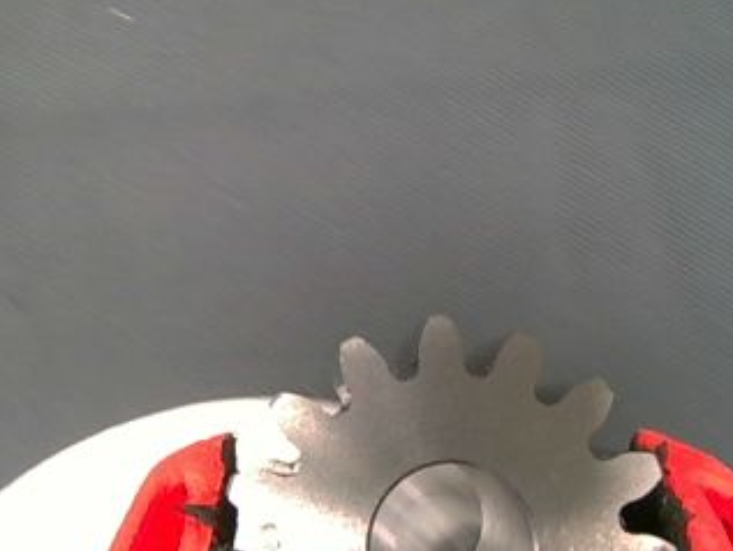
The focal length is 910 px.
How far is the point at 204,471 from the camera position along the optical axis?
85 millimetres

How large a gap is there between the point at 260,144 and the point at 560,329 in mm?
61

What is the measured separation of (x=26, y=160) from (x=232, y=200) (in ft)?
0.117

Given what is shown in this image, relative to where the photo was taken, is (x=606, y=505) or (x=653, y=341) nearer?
(x=606, y=505)

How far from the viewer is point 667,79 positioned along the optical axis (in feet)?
0.545

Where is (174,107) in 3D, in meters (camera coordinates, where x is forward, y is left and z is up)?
(0.156, 0.033, 0.029)

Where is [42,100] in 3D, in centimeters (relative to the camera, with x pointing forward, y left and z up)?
(15.4, 5.6, 3.0)

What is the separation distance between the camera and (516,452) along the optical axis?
3.30 inches

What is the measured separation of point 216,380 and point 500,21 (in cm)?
8.2

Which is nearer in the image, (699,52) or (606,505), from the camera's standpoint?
(606,505)

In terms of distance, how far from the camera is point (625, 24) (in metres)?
0.167

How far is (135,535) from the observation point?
0.077 metres

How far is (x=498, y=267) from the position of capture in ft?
0.520

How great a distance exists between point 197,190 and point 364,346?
7.8 centimetres

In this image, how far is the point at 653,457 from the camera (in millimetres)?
87

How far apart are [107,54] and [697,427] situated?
0.122 m

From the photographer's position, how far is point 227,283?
0.504 feet

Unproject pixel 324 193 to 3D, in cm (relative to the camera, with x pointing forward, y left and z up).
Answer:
(15.7, 0.7, 1.4)

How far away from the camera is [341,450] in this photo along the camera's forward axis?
0.272 feet

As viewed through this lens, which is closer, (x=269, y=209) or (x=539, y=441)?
(x=539, y=441)
